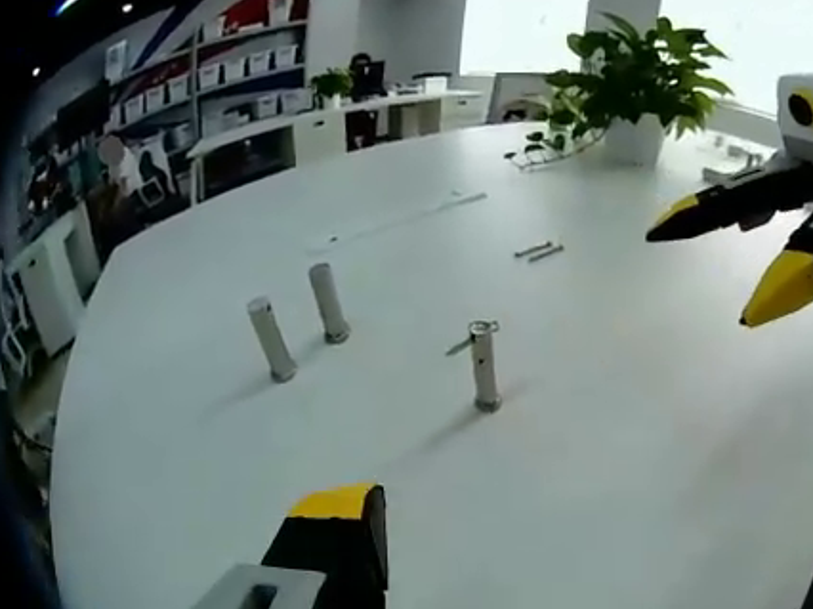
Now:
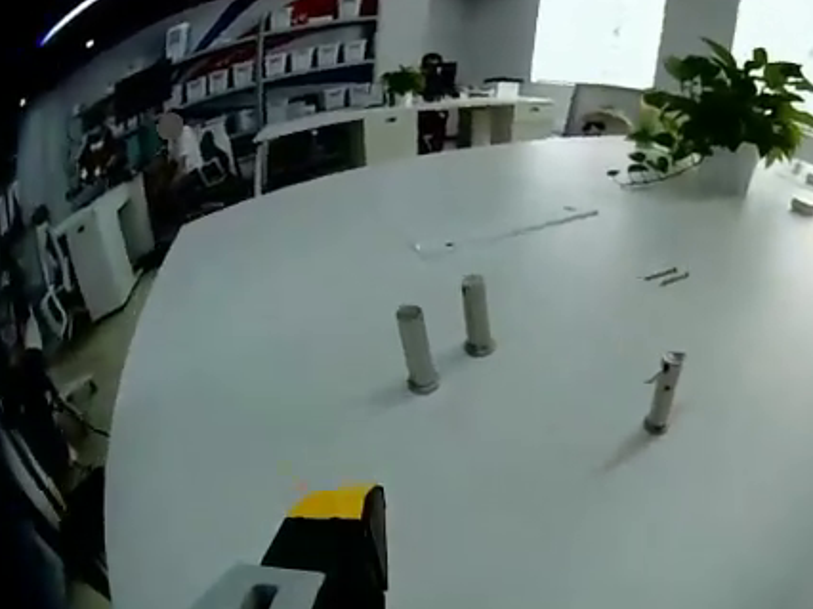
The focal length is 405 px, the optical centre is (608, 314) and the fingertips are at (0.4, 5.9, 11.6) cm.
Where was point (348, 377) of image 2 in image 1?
[224, 374]
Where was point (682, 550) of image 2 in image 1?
[496, 535]
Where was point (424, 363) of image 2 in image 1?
[280, 354]
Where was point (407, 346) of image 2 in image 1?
[262, 339]
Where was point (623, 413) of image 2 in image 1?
[454, 391]
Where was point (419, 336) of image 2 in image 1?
[271, 329]
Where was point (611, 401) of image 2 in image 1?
[448, 380]
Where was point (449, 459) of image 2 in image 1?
[291, 444]
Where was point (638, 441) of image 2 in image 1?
[466, 420]
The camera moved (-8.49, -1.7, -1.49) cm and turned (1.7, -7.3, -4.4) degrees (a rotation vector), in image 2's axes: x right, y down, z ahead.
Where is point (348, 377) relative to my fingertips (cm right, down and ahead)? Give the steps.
Match in image 1: (224, 374)
Lens distortion: too large to triangulate
Depth by eye ≈ 27.4 cm
Right of the camera ≈ -21.0 cm
Down from the camera ≈ 5.0 cm
Offset = (right, down, depth) - fingertips = (-21.0, 5.0, 27.4) - (0.4, 5.9, 11.6) = (-21.4, -0.9, 15.8) cm
Between the fingers? no
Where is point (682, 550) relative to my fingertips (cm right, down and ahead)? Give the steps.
Match in image 1: (496, 535)
Lens distortion: too large to triangulate
Depth by eye ≈ 19.9 cm
Right of the camera ≈ 4.2 cm
Down from the camera ≈ 13.4 cm
Offset = (right, down, depth) - fingertips = (4.2, 13.4, 19.9) - (0.4, 5.9, 11.6) = (3.8, 7.5, 8.3) cm
Between the fingers? no
